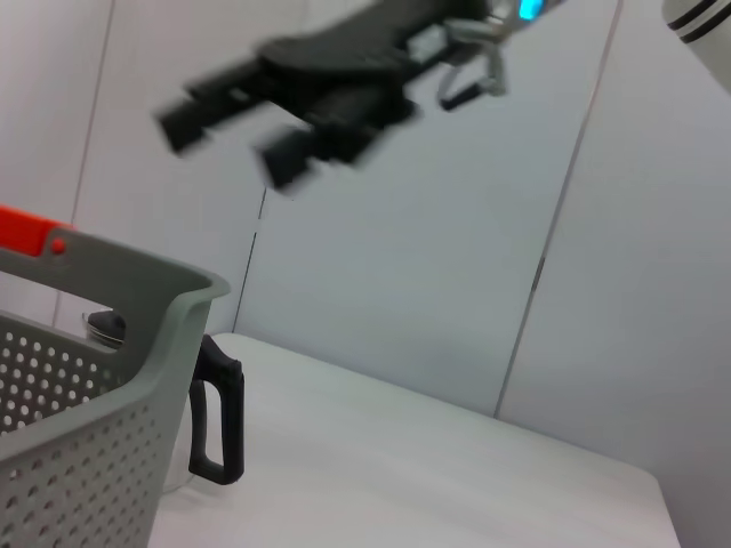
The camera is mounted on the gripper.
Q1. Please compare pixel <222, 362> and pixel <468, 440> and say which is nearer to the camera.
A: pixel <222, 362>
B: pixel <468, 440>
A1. A

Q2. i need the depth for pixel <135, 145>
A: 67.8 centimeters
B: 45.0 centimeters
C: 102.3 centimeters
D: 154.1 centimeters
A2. A

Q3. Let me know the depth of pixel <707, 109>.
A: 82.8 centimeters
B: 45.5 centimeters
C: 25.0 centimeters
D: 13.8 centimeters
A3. A

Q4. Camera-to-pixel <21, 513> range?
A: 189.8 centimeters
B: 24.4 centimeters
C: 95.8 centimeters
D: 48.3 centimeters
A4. B

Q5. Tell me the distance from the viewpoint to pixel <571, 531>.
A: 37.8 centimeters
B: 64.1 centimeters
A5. B

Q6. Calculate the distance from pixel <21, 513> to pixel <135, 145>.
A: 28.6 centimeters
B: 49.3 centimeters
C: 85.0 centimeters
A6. B

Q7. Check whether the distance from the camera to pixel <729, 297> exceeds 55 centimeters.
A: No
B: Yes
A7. B

